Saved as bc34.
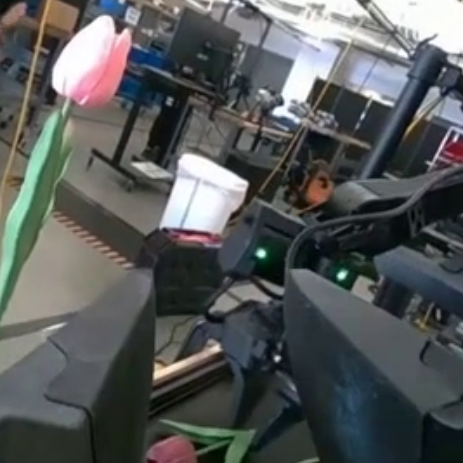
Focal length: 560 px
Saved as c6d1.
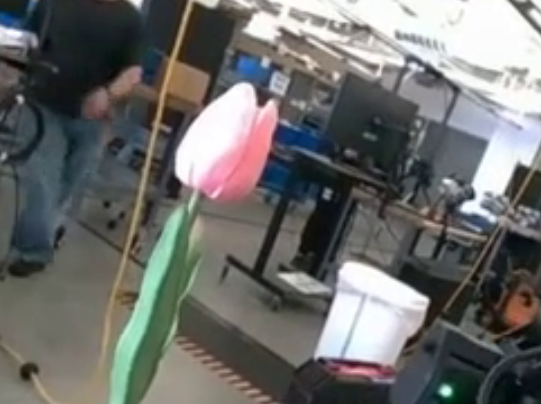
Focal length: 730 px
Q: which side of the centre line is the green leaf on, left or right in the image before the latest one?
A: left
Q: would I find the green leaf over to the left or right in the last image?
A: left
